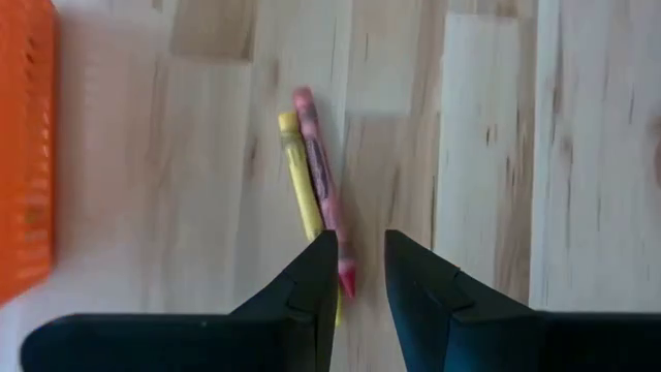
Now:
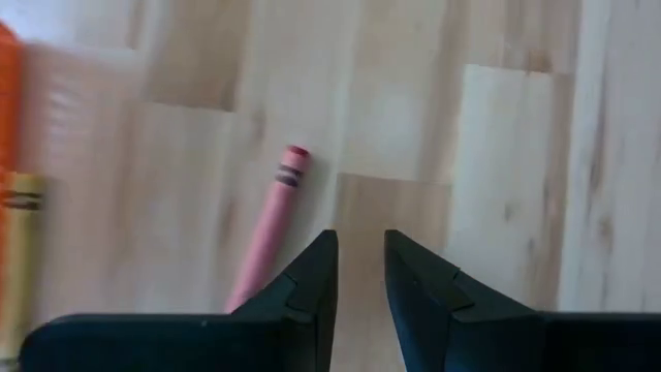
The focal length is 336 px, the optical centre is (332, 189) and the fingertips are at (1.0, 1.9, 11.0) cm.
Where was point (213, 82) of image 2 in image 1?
[232, 36]
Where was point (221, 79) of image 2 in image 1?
[241, 30]
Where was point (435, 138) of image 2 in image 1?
[424, 76]
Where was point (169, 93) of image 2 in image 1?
[194, 48]
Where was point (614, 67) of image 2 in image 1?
[567, 10]
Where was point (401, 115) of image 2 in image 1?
[395, 57]
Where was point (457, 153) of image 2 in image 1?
[443, 87]
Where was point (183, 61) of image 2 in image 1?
[204, 19]
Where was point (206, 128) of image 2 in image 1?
[227, 77]
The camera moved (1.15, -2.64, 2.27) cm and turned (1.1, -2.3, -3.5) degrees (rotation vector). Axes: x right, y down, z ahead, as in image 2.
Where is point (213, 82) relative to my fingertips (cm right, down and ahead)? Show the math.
Match in image 1: (232, 36)
Lens distortion: small
With the camera's turn undone = (232, 36) rotated by (-1.1, 2.3, 3.5) degrees = (256, 40)
Shift in x = 256 − 213 = 43 px
Pixels from centre = 256 − 332 = -76 px
Depth = (focal length × move right − pixels from centre × move ahead) ÷ shift = (336 × 1.15 − (-76) × 2.27) ÷ 43 = (386.4 − (-172.52)) ÷ 43 = 558.92 ÷ 43 = 13.0 cm
Right of the camera = (x − centre x) × depth ÷ focal length = (213 − 332) × 13.0 ÷ 336 = -4.6 cm
Down from the camera = (y − centre y) × depth ÷ focal length = (82 − 189) × 13.0 ÷ 336 = -4.1 cm
Offset = (right, down, depth) − fingertips = (-4.6, -4.1, 13.0) − (1.0, 1.9, 11.0) = (-5.6, -6.0, 2.0) cm
Between the fingers? no
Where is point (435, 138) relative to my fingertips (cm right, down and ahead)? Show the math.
Match in image 1: (424, 76)
Lens distortion: small
With the camera's turn undone = (424, 76) rotated by (-1.1, 2.3, 3.5) degrees = (445, 88)
Shift in y = 88 − 138 = -50 px
Pixels from centre = 88 − 189 = -101 px
Depth = (focal length × move down − pixels from centre × move ahead) ÷ shift = (336 × (-2.64) − (-101) × 2.27) ÷ (-50) = (-887.04 − (-229.27)) ÷ (-50) = -657.77 ÷ (-50) = 13.2 cm
Right of the camera = (x − centre x) × depth ÷ focal length = (435 − 332) × 13.2 ÷ 336 = 4.0 cm
Down from the camera = (y − centre y) × depth ÷ focal length = (138 − 189) × 13.2 ÷ 336 = -2.0 cm
Offset = (right, down, depth) − fingertips = (4.0, -2.0, 13.2) − (1.0, 1.9, 11.0) = (3.0, -3.9, 2.2) cm
Between the fingers? no
